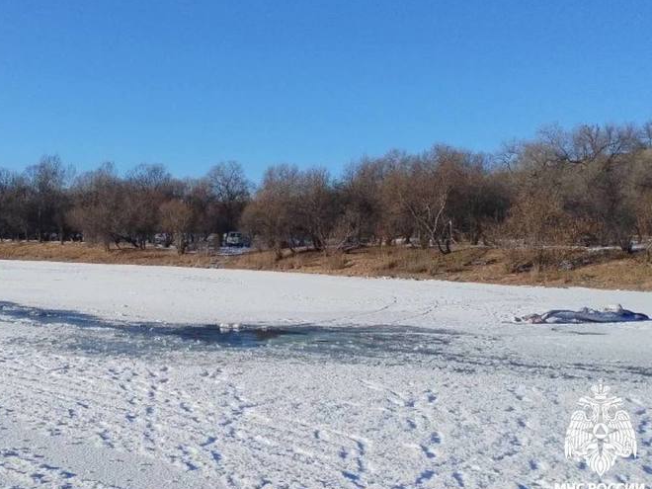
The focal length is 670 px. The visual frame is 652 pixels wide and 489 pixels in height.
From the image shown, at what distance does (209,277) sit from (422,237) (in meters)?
18.7

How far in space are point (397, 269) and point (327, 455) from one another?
115ft

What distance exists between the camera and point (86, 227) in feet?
217

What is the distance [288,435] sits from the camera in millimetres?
7301

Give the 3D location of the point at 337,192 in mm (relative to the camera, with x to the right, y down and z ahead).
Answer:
(1033, -4784, 61237)

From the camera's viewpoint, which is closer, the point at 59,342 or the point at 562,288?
the point at 59,342

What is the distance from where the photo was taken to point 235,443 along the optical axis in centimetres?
698

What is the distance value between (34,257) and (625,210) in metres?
49.5

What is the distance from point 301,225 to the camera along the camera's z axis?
56083mm

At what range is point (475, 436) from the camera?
24.3 feet

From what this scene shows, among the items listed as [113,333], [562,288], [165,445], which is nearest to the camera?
[165,445]

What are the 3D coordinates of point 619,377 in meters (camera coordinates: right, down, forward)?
(4.73, 2.15, 10.92)

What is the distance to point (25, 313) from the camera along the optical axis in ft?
65.2

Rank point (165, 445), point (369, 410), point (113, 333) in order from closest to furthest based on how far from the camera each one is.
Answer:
point (165, 445) → point (369, 410) → point (113, 333)

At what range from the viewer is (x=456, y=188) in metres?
49.9

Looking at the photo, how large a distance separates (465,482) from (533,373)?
5.56 metres

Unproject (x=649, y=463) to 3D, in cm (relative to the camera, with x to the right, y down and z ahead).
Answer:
(311, 211, 654)

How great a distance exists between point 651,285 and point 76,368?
2768 cm

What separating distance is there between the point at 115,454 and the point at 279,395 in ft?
9.96

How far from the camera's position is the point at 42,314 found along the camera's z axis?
64.7 ft

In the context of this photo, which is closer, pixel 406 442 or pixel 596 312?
pixel 406 442

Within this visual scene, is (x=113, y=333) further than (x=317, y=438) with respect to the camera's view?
Yes

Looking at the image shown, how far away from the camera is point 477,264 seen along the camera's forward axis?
41.3m
